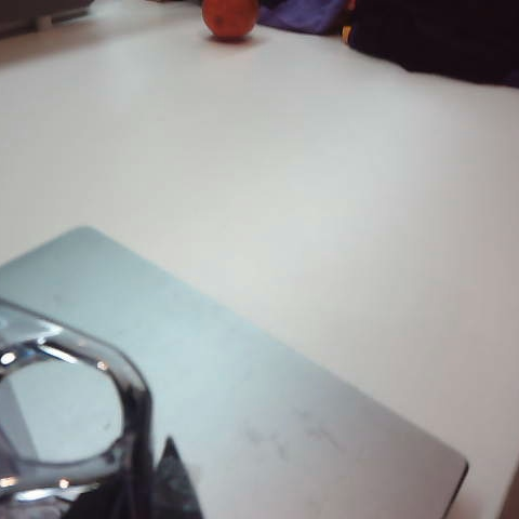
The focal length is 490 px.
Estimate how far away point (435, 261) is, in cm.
30.9
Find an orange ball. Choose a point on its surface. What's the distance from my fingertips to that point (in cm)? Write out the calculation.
Where the fingertips would meet: pixel (143, 457), depth ≈ 9.5 cm
Orange ball: pixel (228, 16), depth ≈ 66.0 cm
Ahead = object depth - fingertip depth = 66.0 - 9.5 = 56.5 cm
Right of the fingertips ≈ 5.8 cm
Down from the fingertips ≈ -36.5 cm
Straight-line distance = √(ahead² + right² + down²) = √(56.5² + 5.8² + (-36.5)²) = 67.5 cm
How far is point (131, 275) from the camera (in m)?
0.259
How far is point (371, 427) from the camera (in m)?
0.191
